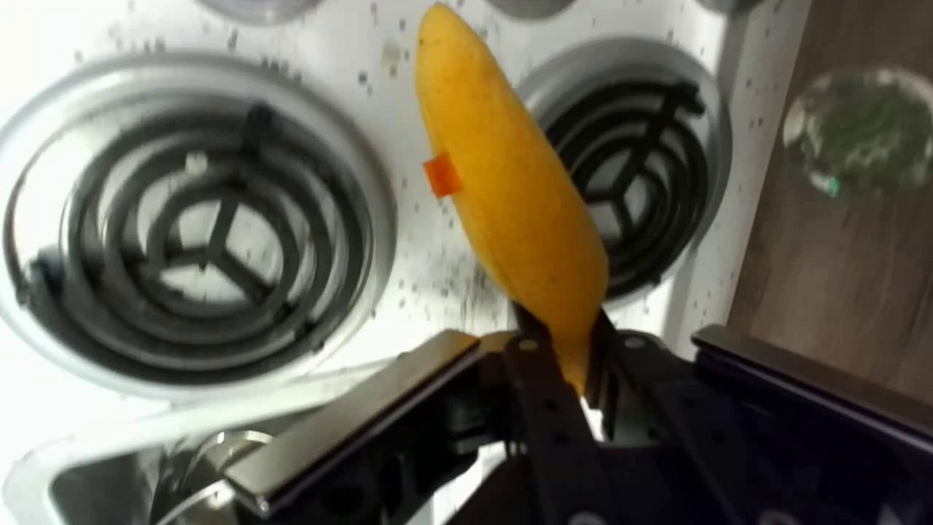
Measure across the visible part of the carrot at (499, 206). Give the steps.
Real size ≈ 3.3 cm
Edge pixels: (463, 230), (563, 165)
Size in pixels = √((563 - 463)² + (230 - 165)²) = 119 px
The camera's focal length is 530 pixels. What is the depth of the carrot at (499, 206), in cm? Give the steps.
Depth = focal length × real size / size in pixels = 530 × 3.3 / 119 = 14.7 cm
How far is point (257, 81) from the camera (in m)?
0.18
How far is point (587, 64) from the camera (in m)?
0.22
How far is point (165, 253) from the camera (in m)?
0.19
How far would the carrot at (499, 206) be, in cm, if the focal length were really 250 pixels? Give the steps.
Depth = focal length × real size / size in pixels = 250 × 3.3 / 119 = 6.9 cm
